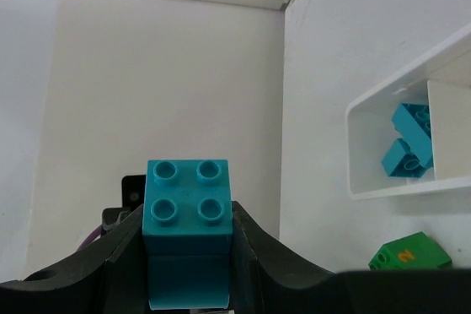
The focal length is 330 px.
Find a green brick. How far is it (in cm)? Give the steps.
Pixel: (412, 251)
Opposite edges: (378, 250), (443, 250)
Apparent size = 443 - 378 = 65 px
True size ≈ 5.4 cm
Distance from the camera = focal length · true size / apparent size = 330 · 5.4 / 65 = 27.4 cm
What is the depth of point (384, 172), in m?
0.322
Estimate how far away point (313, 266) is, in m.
0.077
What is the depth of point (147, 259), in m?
0.120
